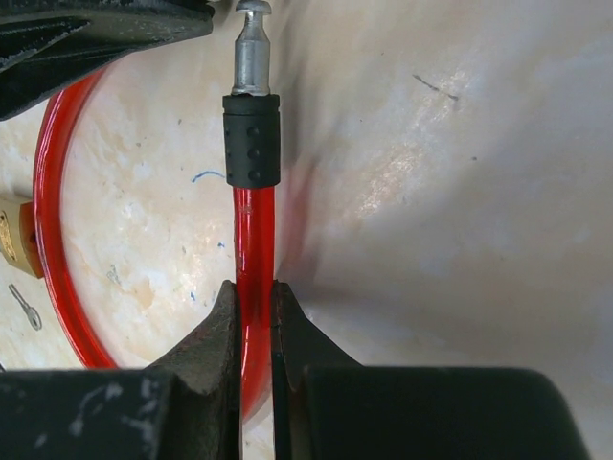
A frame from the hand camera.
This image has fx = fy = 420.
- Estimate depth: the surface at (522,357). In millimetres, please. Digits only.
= 113
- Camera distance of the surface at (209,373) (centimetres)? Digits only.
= 7.0
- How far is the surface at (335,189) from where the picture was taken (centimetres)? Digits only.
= 12.7
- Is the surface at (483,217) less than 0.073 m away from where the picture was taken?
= no
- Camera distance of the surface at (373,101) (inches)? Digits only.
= 4.5
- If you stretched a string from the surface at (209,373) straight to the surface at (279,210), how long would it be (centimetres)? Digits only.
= 7.8
